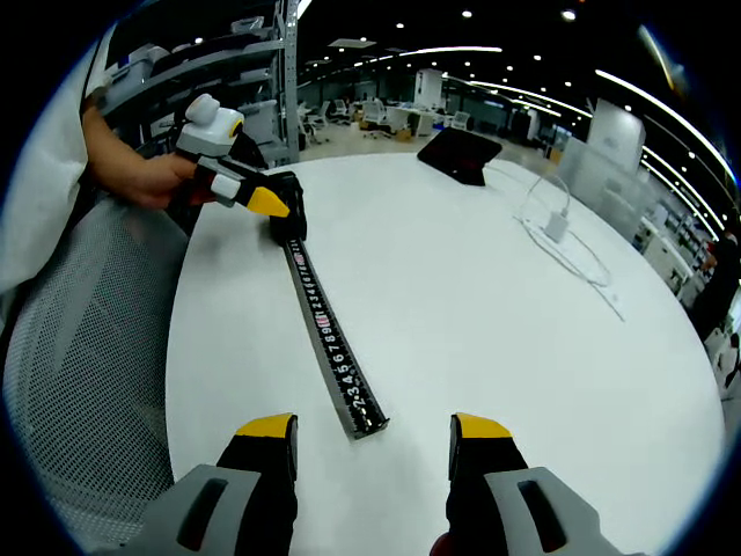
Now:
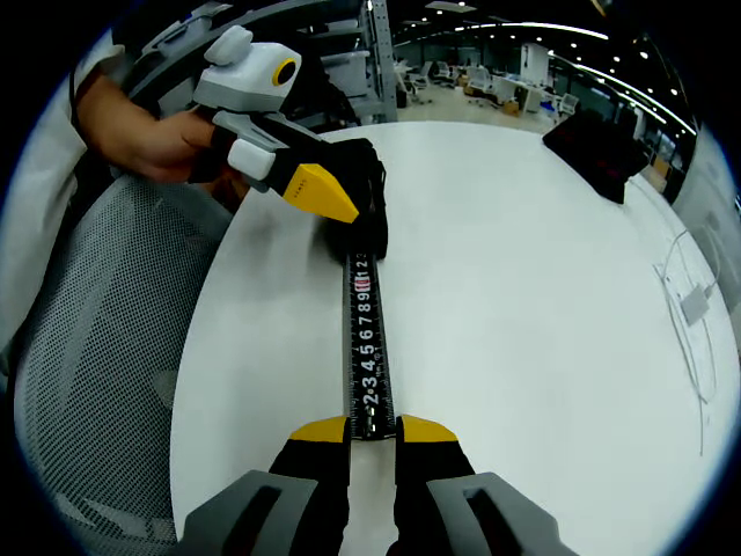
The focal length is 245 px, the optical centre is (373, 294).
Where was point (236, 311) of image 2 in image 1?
[216, 285]
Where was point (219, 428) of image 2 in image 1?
[216, 354]
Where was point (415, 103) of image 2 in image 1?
[313, 144]
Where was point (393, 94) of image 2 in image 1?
[295, 137]
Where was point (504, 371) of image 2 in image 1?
[395, 277]
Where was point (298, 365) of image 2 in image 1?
[268, 299]
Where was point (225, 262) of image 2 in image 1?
[196, 263]
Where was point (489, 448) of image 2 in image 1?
[400, 314]
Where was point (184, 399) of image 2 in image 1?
[181, 350]
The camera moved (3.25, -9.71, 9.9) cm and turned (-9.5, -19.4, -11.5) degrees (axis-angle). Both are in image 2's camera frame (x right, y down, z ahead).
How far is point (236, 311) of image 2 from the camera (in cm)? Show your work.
Same point in image 1: (216, 285)
Lens distortion: too large to triangulate
Estimated depth ≈ 18.6 cm
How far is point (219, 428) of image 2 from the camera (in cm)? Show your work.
Same point in image 1: (216, 354)
Lens distortion: too large to triangulate
Estimated depth ≈ 13.0 cm
